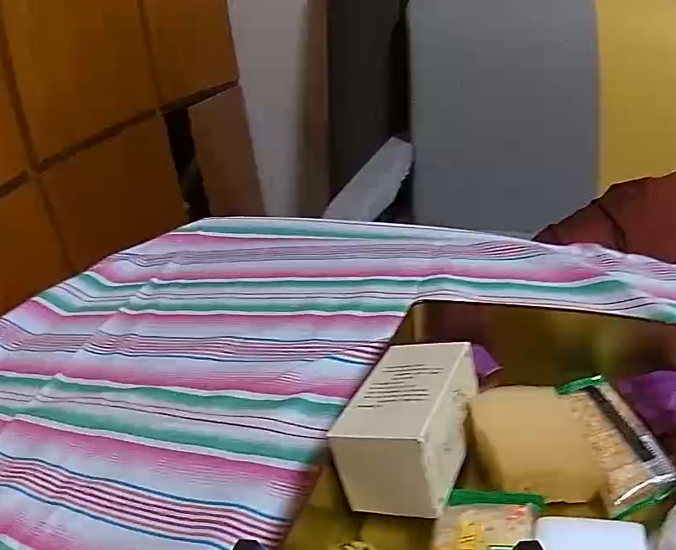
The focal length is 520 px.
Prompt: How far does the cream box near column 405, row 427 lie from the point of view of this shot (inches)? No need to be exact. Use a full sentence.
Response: The cream box near column 405, row 427 sits 9 inches from the camera.

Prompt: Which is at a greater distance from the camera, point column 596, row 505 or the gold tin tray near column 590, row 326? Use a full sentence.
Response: Of point column 596, row 505 and the gold tin tray near column 590, row 326, the more remote from the camera is the gold tin tray near column 590, row 326.

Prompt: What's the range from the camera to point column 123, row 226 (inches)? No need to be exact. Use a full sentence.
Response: Looking through the camera, point column 123, row 226 is about 36 inches away.

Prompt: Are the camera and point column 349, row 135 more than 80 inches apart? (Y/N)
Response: N

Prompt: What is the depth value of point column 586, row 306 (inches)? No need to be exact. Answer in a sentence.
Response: The distance between the camera and point column 586, row 306 comes out to 16 inches.

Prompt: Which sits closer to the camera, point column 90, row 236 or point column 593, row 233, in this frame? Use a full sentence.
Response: Comparing point column 90, row 236 and point column 593, row 233, the smaller distance from the camera belongs to point column 593, row 233.

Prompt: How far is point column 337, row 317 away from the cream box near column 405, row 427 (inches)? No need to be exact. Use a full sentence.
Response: Point column 337, row 317 and the cream box near column 405, row 427 sit about 9 inches from each other.

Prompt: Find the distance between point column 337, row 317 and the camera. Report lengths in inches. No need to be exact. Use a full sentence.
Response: The estimated depth of point column 337, row 317 from the camera is 17 inches.

